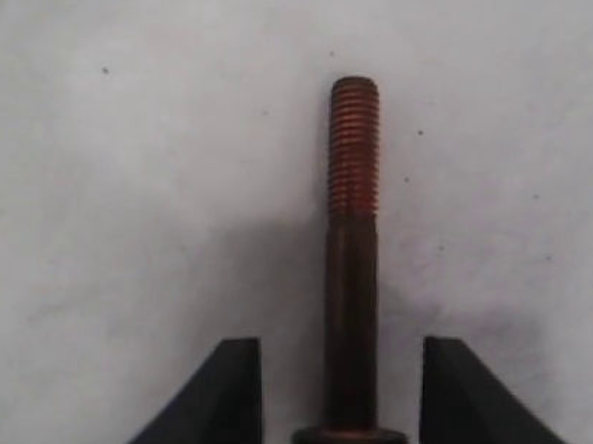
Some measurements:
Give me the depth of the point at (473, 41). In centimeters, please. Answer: Approx. 14 centimetres
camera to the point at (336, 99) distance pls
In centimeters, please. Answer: Approx. 13 centimetres
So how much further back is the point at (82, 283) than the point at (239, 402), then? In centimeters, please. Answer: Approx. 3 centimetres
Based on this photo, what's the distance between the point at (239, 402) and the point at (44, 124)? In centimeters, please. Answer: Approx. 6 centimetres
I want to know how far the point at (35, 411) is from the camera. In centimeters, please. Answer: Approx. 12 centimetres
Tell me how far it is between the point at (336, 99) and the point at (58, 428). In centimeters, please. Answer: Approx. 7 centimetres
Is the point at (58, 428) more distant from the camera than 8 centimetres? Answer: Yes
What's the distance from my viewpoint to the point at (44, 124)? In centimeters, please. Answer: Approx. 13 centimetres
